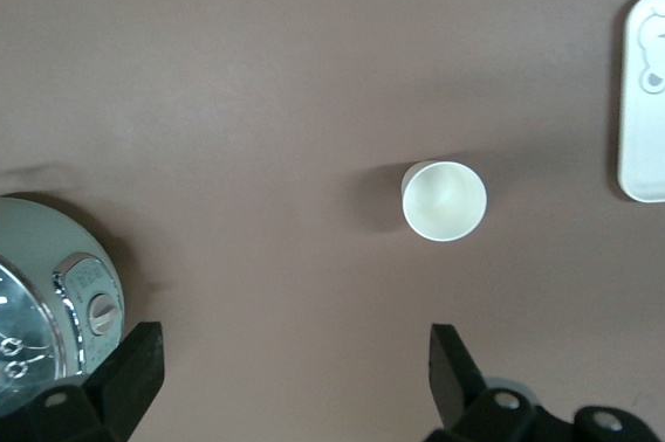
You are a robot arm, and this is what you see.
To face the cup head-on, the hand should translate 0.143 m to the right and 0.013 m up.
Ignoring sideways offset, the cup is ahead of the fingertips along the approach axis by 0.342 m.
